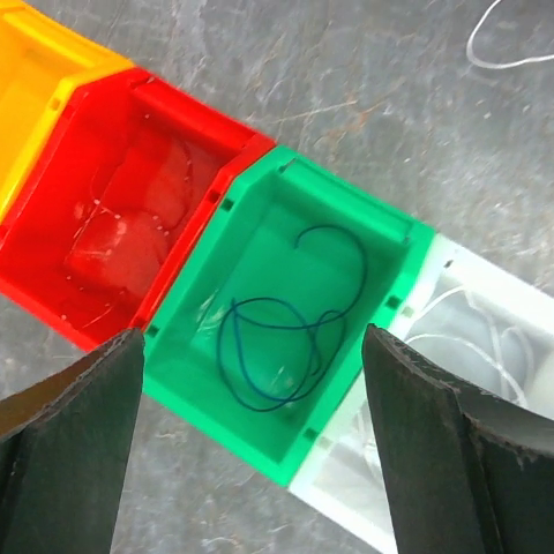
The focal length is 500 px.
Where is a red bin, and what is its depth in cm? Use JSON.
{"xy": [144, 158], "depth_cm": 38.5}
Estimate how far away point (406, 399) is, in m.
0.107
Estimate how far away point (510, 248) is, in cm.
34.5
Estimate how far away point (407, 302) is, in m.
0.279
